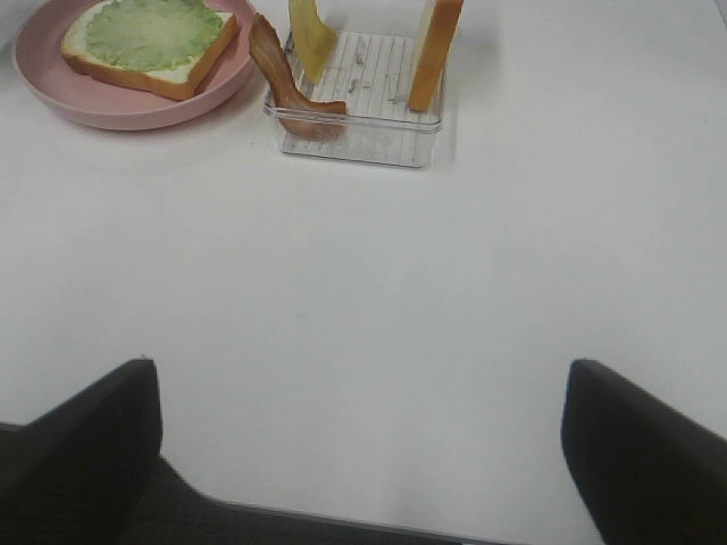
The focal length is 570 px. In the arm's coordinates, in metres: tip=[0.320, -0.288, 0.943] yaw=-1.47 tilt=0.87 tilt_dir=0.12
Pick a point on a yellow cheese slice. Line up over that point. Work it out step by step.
Yellow cheese slice: pixel (314, 39)
Where the gripper would land: (363, 502)
Gap right in the image ~ -0.042 m
Gap up in the image ~ 0.371 m
Image right, in the arm's axes = (cos(yaw), sin(yaw)) = (cos(-1.47), sin(-1.47)) = (0.101, -0.995)
Image up, in the arm's axes = (-sin(yaw), cos(yaw)) = (0.995, 0.101)
Move = gap right * image right + gap up * image up = -0.042 * (0.101, -0.995) + 0.371 * (0.995, 0.101) = (0.365, 0.079) m
Target = tip + move = (0.320, -0.288) + (0.365, 0.079) = (0.685, -0.209) m
Distance to move = sqrt(0.365**2 + 0.079**2) = 0.373 m
Lined up before the move (within 0.02 m)? 0.373 >= 0.02, so no
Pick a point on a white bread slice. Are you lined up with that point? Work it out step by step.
White bread slice: pixel (177, 84)
Where the gripper would land: (363, 502)
Gap right in the image ~ -0.148 m
Gap up in the image ~ 0.308 m
Image right, in the arm's axes = (cos(yaw), sin(yaw)) = (cos(-1.47), sin(-1.47)) = (0.101, -0.995)
Image up, in the arm's axes = (-sin(yaw), cos(yaw)) = (0.995, 0.101)
Move = gap right * image right + gap up * image up = -0.148 * (0.101, -0.995) + 0.308 * (0.995, 0.101) = (0.292, 0.178) m
Target = tip + move = (0.320, -0.288) + (0.292, 0.178) = (0.612, -0.110) m
Distance to move = sqrt(0.292**2 + 0.178**2) = 0.342 m
Lined up (within 0.02 m)? 0.342 >= 0.02, so no
